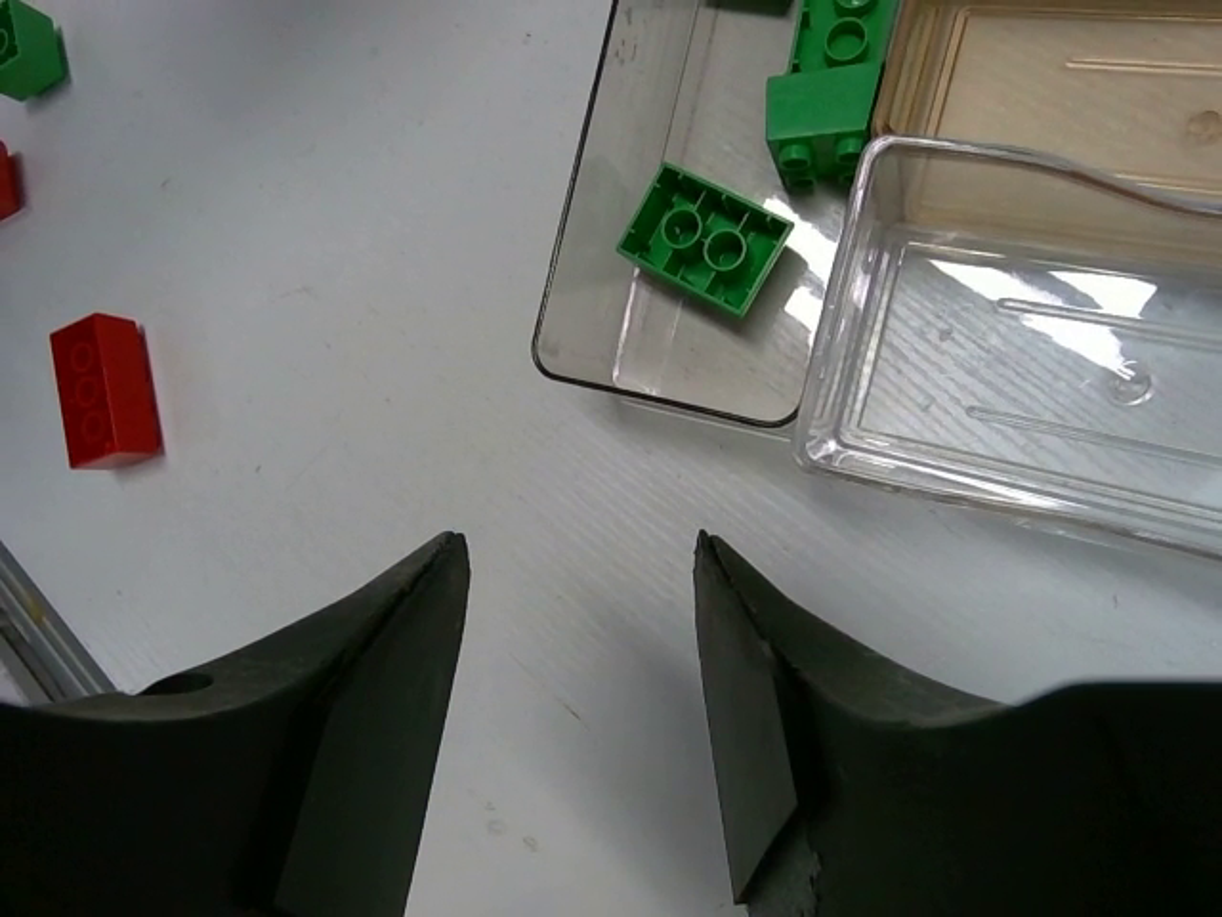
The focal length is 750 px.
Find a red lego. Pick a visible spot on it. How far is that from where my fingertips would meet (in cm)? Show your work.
Where the fingertips would meet: pixel (579, 553), depth ≈ 14.9 cm
Red lego: pixel (105, 388), depth ≈ 32.3 cm
Forward = object depth - fingertip depth = 32.3 - 14.9 = 17.4 cm
Right of the fingertips ≈ -21.4 cm
Down from the fingertips ≈ -5.2 cm
Straight-line distance = sqrt(forward^2 + right^2 + down^2) = sqrt(17.4^2 + (-21.4)^2 + (-5.2)^2) = 28.1 cm
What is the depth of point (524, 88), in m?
0.280
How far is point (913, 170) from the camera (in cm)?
18.0
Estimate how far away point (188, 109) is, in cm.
34.0
